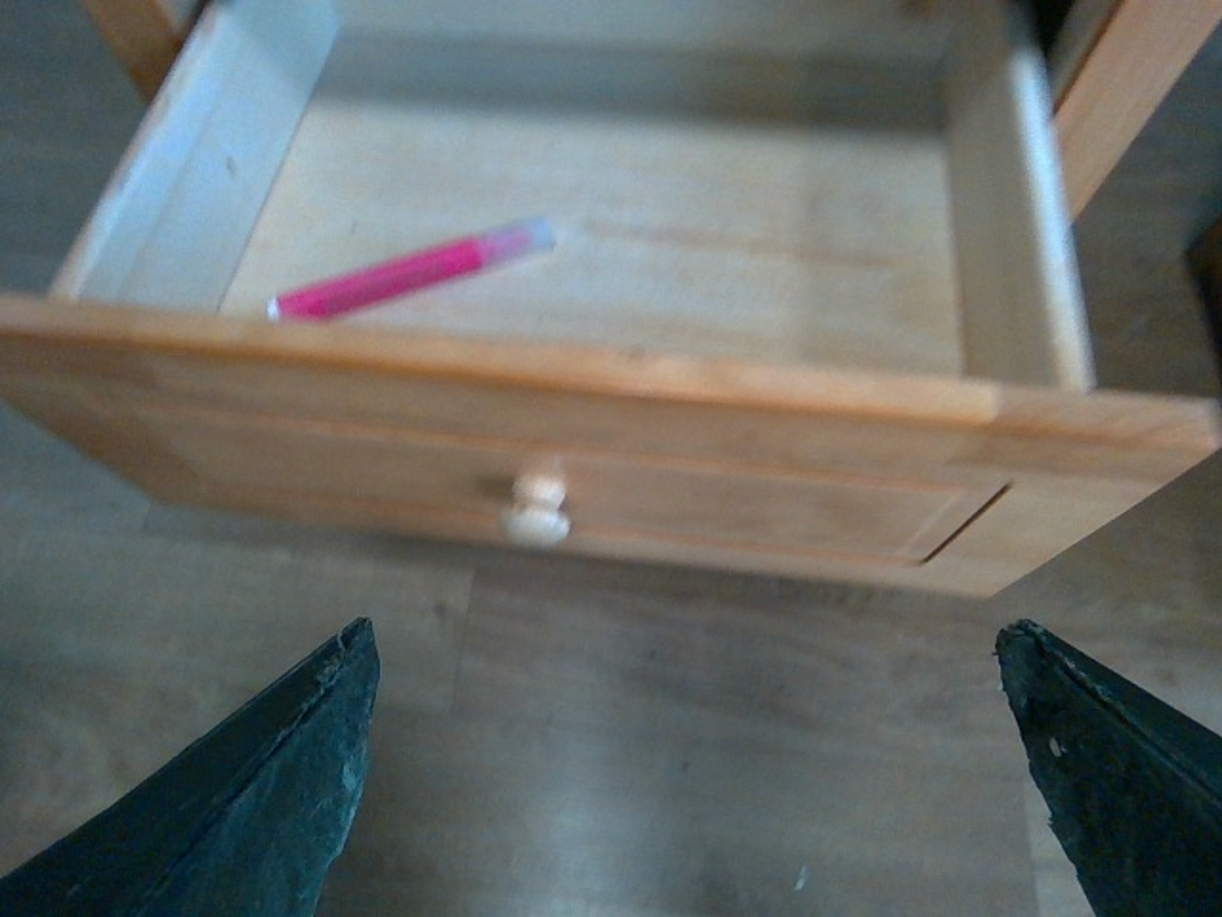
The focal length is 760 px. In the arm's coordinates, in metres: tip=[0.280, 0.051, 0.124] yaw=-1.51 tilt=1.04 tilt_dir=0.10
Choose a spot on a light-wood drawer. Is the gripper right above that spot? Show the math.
Light-wood drawer: at (795, 348)
Where the gripper would land: (656, 844)
Gap right in the image ≈ 0.061 m
Gap up in the image ≈ 0.178 m
Image right, in the arm's axes = (cos(yaw), sin(yaw)) = (cos(-1.51), sin(-1.51)) = (0.061, -0.998)
Image up, in the arm's axes = (-sin(yaw), cos(yaw)) = (0.998, 0.061)
Move = gap right * image right + gap up * image up = 0.061 * (0.061, -0.998) + 0.178 * (0.998, 0.061) = (0.181, -0.050) m
New position = tip + move = (0.280, 0.051) + (0.181, -0.050) = (0.461, 0.001) m
Length of the move = sqrt(0.181^2 + (-0.050)^2) = 0.188 m
Lined up (within 0.02 m)? 0.188 >= 0.02, so no
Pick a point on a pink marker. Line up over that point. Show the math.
Pink marker: at (363, 287)
Where the gripper would land: (656, 844)
Gap right in the image ≈ -0.130 m
Gap up in the image ≈ 0.206 m
Image right, in the arm's axes = (cos(yaw), sin(yaw)) = (cos(-1.51), sin(-1.51)) = (0.061, -0.998)
Image up, in the arm's axes = (-sin(yaw), cos(yaw)) = (0.998, 0.061)
Move = gap right * image right + gap up * image up = -0.130 * (0.061, -0.998) + 0.206 * (0.998, 0.061) = (0.198, 0.142) m
New position = tip + move = (0.280, 0.051) + (0.198, 0.142) = (0.478, 0.193) m
Length of the move = sqrt(0.198^2 + 0.142^2) = 0.244 m
Lined up to begin with (within 0.02 m)? 0.244 >= 0.02, so no
